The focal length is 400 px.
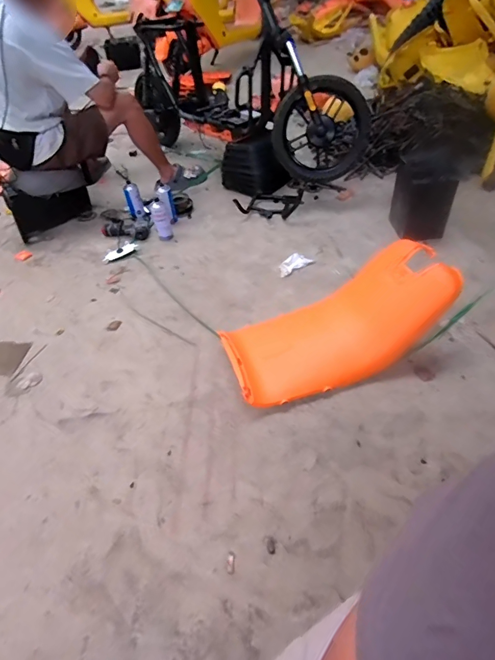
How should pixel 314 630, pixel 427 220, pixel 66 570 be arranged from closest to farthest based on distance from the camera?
pixel 314 630 < pixel 66 570 < pixel 427 220

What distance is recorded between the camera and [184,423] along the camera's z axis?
3.504 ft

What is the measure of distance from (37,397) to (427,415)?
3.611ft

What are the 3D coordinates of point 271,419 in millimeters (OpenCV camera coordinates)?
(63, 239, 1066)

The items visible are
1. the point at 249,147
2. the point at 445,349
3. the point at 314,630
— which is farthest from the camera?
the point at 249,147

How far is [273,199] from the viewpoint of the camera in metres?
1.959

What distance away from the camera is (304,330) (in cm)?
119.3

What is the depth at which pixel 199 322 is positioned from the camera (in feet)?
4.410

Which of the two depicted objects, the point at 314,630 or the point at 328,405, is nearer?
the point at 314,630

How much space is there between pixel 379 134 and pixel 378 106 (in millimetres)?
343

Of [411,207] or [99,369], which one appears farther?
[411,207]

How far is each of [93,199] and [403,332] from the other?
163.8 cm

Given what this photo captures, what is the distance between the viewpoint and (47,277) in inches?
60.90

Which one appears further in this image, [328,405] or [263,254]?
[263,254]

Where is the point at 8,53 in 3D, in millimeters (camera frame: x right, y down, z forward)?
(-879, -1016, 1467)

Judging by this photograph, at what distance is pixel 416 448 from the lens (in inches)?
39.10

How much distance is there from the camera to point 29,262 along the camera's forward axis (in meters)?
1.686

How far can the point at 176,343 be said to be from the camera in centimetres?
129.1

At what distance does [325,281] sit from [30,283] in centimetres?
111.7

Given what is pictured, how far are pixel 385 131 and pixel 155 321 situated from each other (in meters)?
1.804

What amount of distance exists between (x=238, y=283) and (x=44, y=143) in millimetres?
1023

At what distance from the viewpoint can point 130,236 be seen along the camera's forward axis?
1.751 metres

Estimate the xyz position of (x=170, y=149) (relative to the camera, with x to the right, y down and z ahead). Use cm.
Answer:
(-48.8, -114.3, 252.0)
